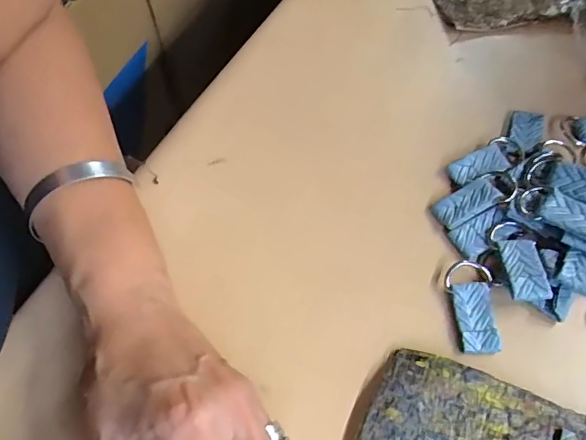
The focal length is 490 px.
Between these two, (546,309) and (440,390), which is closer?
(440,390)

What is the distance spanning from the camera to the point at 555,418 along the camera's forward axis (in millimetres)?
224

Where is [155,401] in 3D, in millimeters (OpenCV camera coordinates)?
(-52, 69, 184)

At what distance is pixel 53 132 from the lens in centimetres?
24.3

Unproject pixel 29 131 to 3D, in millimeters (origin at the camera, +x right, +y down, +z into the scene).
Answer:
(-130, -44, 240)

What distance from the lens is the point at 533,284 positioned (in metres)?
0.249

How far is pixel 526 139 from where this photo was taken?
0.310 metres

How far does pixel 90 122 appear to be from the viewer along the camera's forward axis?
10.13 inches

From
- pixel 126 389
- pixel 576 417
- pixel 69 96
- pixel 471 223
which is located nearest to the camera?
pixel 126 389

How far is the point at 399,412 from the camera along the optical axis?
8.94 inches

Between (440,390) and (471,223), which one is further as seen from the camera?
(471,223)

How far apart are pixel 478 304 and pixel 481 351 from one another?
24mm

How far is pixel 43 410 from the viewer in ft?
0.792

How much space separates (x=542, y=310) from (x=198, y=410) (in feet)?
0.606

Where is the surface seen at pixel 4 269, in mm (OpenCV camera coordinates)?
(-151, 26, 254)

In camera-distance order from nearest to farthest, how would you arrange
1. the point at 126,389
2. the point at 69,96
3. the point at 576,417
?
1. the point at 126,389
2. the point at 576,417
3. the point at 69,96

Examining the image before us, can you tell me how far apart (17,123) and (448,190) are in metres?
0.240

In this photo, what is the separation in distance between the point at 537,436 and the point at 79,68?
0.965 feet

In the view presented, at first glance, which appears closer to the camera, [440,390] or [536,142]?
[440,390]

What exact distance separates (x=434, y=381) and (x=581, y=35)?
0.912 ft

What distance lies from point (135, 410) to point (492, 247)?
202 mm

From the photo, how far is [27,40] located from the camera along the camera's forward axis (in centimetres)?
24.5

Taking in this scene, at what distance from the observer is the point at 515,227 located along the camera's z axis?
27.5 cm
